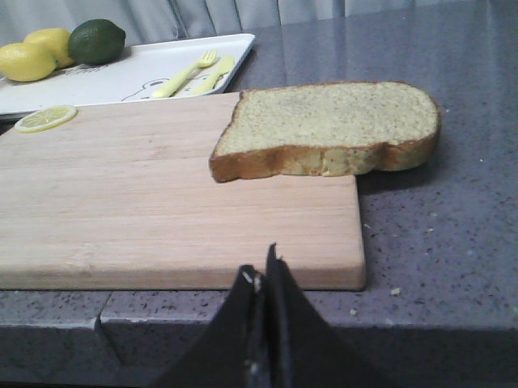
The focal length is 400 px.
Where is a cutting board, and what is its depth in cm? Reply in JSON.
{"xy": [114, 205], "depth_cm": 25.0}
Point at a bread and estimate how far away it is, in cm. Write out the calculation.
Location: (341, 128)
Edge pixels: (221, 135), (439, 124)
Apparent size = sqrt((439 - 221)^2 + (135 - 124)^2) = 218 px
True size ≈ 13.9 cm
Depth = focal length * true size / apparent size = 400 * 13.9 / 218 = 25.5 cm
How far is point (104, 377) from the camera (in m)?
0.211
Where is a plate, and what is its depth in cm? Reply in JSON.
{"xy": [130, 78], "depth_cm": 54.5}
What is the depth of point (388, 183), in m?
0.255
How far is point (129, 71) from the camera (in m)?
0.575
